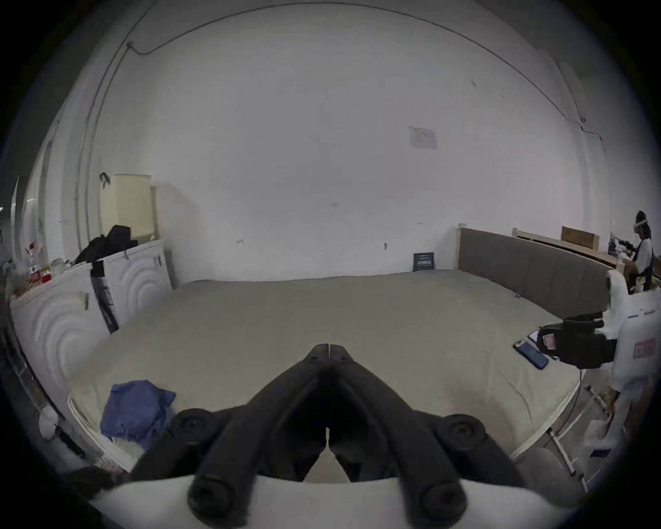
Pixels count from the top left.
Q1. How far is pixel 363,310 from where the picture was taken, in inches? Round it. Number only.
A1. 31

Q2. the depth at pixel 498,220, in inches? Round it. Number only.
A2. 52

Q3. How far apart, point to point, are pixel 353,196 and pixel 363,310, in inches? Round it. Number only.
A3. 29

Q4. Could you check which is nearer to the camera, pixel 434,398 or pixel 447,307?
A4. pixel 434,398

